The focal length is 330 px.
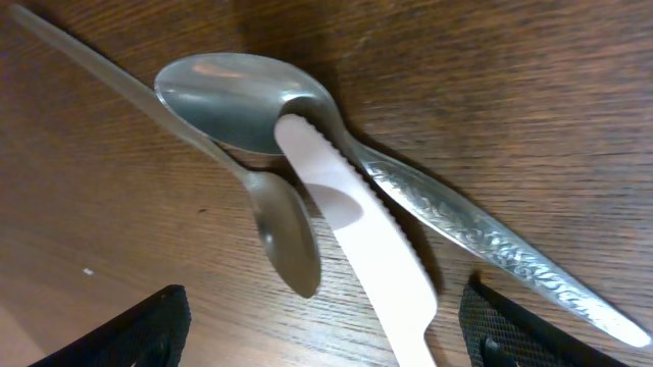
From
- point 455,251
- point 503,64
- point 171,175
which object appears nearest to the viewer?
point 503,64

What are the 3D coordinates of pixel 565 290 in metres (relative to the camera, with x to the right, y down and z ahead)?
(0.060, 0.027, 0.082)

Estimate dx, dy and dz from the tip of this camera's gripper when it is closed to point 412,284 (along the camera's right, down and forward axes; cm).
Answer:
(2.6, -0.4, 0.1)

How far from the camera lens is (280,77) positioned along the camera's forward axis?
0.263 feet

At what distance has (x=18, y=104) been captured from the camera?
147 millimetres

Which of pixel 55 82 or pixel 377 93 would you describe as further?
pixel 55 82

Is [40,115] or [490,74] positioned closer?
[490,74]

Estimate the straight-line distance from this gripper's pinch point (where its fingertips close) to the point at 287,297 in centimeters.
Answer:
4.3

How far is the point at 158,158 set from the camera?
0.12 metres

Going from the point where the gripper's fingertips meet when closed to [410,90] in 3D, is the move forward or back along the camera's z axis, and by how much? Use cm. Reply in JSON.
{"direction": "back", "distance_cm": 2.0}

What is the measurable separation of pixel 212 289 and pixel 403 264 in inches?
3.96

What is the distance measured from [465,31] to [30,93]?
17.0cm

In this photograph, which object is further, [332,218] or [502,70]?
[332,218]

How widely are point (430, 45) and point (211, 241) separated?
11.0 centimetres

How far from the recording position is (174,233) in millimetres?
145

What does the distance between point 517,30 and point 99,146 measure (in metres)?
0.15

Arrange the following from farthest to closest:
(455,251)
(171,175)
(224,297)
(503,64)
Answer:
(224,297) > (171,175) > (455,251) > (503,64)

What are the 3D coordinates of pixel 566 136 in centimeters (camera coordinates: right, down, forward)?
(4.9, -1.0, 6.7)

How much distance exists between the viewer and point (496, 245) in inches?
3.27

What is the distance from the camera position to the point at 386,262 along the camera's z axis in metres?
0.10

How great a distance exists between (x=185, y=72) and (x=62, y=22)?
0.212 feet

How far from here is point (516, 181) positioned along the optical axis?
75mm

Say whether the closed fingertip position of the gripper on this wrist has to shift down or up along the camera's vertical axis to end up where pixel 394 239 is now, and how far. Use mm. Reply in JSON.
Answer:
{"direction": "up", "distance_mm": 19}

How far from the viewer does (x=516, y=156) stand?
73 mm

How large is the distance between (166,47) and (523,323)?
0.12 metres

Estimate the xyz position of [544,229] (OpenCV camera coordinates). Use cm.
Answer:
(5.2, 1.1, 7.8)

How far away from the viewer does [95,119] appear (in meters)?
0.13
